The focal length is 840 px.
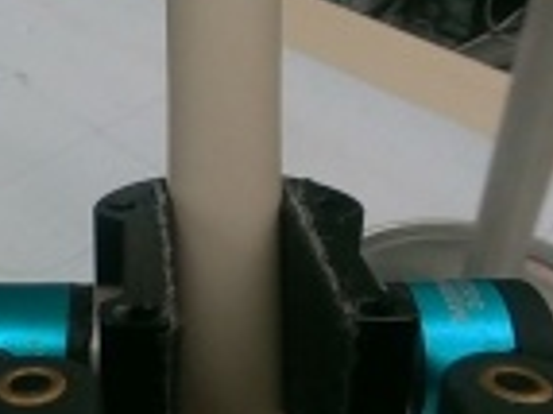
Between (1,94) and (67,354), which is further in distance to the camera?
(1,94)

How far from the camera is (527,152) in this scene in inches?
10.22

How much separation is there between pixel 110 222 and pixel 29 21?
1.534 ft

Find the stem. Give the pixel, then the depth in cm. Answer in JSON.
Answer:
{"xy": [226, 299], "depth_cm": 10.0}

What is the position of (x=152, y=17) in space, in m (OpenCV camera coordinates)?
(-0.079, -0.120, 0.528)

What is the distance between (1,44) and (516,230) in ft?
1.134

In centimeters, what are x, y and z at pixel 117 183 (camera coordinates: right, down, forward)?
(-7.7, -1.1, 39.9)

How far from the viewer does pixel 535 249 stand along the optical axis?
1.175 feet

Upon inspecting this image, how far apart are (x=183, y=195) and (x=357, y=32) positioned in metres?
0.434

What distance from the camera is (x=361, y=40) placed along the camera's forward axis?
0.509 metres

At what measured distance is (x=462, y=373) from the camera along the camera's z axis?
70mm

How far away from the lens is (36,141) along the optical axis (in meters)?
0.423

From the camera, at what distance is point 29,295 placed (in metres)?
0.080

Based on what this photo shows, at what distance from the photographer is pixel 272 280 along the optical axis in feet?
0.333

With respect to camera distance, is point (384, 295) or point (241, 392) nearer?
point (384, 295)

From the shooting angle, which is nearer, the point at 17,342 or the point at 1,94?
the point at 17,342

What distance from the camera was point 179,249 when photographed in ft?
0.329
